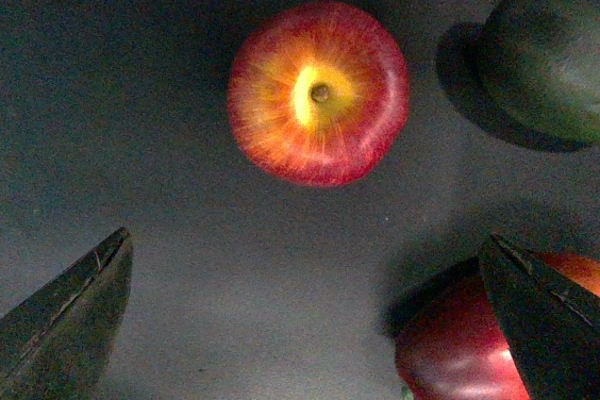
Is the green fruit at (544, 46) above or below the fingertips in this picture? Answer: above
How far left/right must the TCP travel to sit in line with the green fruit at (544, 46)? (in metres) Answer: right by 0.117 m
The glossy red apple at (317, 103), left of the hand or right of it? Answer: right
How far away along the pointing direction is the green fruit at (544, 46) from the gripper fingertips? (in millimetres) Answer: about 117 mm
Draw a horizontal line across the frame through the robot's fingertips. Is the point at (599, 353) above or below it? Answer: below
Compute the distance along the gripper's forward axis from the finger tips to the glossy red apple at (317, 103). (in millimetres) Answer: about 81 mm
